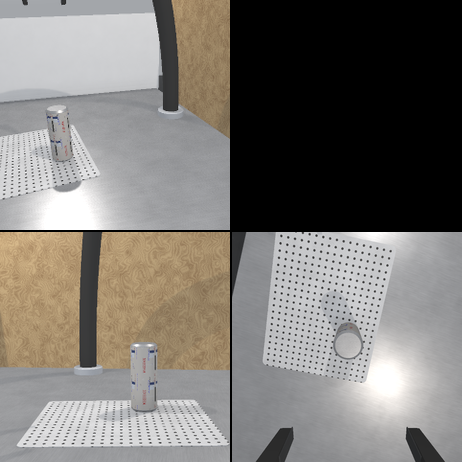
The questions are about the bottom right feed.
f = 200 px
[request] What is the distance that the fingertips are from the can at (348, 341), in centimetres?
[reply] ~23 centimetres.
